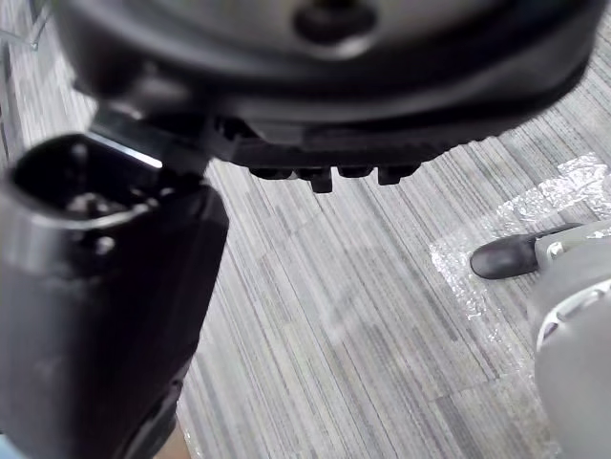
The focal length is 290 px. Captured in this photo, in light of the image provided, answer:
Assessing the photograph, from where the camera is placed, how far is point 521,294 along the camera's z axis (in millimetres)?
533

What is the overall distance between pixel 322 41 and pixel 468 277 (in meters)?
0.626

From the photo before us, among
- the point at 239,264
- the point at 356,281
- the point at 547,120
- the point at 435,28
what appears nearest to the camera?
the point at 435,28

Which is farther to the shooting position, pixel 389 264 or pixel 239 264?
pixel 239 264

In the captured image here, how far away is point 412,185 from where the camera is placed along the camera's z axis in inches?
24.41

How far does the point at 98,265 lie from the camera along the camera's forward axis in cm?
4.1

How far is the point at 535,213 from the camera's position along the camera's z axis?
0.519m

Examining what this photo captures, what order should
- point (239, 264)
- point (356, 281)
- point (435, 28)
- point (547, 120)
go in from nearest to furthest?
point (435, 28) → point (547, 120) → point (356, 281) → point (239, 264)

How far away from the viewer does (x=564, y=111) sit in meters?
0.495

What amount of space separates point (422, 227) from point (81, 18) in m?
0.635

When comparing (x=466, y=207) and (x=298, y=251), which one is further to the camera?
(x=298, y=251)

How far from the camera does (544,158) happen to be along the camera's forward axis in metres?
0.510

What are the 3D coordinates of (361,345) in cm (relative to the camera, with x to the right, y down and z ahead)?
(11.7, 26.3, 69.5)

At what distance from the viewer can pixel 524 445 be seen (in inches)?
20.99

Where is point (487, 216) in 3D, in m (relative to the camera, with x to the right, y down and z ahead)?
(0.336, -0.038, 0.555)

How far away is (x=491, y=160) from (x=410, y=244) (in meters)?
0.220

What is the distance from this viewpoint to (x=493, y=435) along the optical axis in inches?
21.96

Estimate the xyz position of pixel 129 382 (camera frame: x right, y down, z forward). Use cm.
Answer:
(-3.2, 2.6, 5.1)

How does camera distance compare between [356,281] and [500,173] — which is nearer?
[500,173]

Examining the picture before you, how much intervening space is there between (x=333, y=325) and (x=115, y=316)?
2.377 ft

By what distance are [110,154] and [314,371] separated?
80.8cm

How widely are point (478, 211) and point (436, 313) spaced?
222 millimetres

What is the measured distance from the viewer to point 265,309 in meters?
0.839
